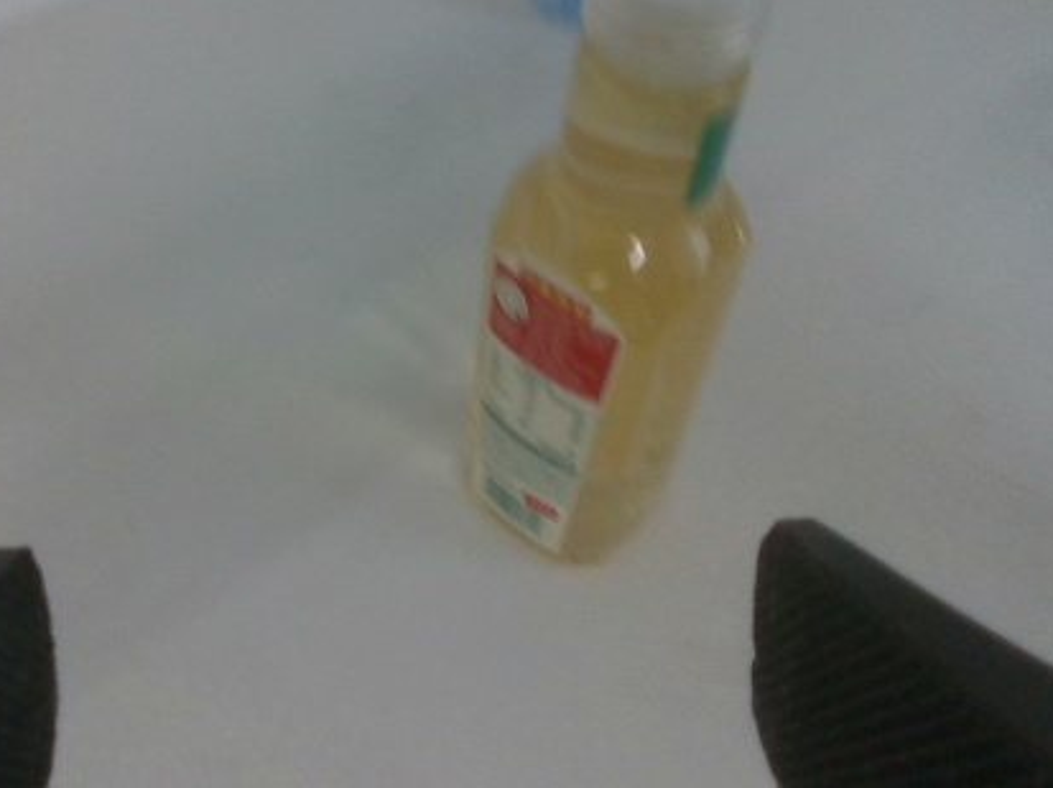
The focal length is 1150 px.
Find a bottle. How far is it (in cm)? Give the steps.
Pixel: (620, 228)
Endpoints: (504, 199), (734, 282)
Size in the image = sqrt((734 - 504)^2 + (282 - 199)^2) = 245 px
Real size: about 6.2 cm
Distance = focal length * real size / size in the image = 1150 * 6.2 / 245 = 29.1 cm
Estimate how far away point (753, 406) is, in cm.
43.5
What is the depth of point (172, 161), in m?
0.544
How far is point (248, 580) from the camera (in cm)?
38.8
